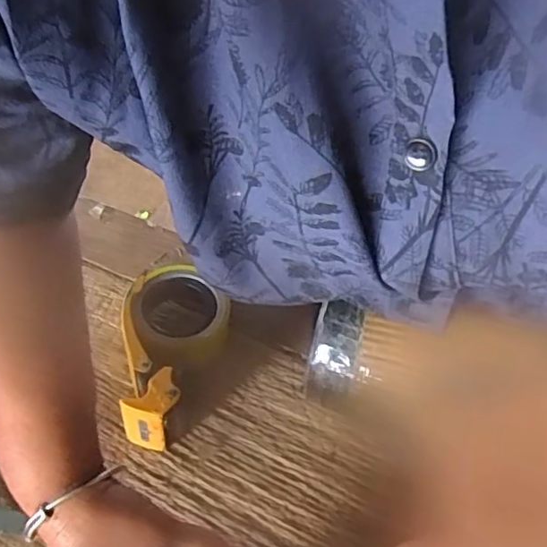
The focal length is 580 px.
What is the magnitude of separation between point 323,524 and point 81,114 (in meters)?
0.386

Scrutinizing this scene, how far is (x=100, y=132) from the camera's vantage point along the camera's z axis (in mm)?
243

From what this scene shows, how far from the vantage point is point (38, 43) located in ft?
0.623

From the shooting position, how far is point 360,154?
238 mm

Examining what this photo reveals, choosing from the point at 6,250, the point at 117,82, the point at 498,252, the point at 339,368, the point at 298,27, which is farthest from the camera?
the point at 339,368

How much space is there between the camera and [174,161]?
238 mm

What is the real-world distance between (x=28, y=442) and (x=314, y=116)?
0.248m

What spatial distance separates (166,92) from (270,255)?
0.114 metres

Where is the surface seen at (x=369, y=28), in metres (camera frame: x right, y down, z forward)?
(0.033, -0.085, 0.197)

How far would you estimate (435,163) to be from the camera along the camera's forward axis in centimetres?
22.4

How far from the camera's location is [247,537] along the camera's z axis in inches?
18.67

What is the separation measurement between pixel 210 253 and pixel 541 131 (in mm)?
158

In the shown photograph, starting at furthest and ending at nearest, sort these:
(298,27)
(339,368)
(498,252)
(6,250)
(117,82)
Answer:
(339,368)
(6,250)
(498,252)
(117,82)
(298,27)

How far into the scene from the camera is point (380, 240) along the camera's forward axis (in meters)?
0.256

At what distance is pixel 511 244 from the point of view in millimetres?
242

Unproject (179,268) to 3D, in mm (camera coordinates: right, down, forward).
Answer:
(-97, -6, 584)

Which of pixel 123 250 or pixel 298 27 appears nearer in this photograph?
pixel 298 27

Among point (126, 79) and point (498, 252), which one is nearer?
point (126, 79)

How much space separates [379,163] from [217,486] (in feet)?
1.162

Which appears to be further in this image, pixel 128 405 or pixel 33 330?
pixel 128 405

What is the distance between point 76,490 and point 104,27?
0.845 feet

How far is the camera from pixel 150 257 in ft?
2.164

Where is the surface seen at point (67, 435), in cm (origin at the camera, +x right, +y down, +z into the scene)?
(-12.2, 9.6, 33.8)
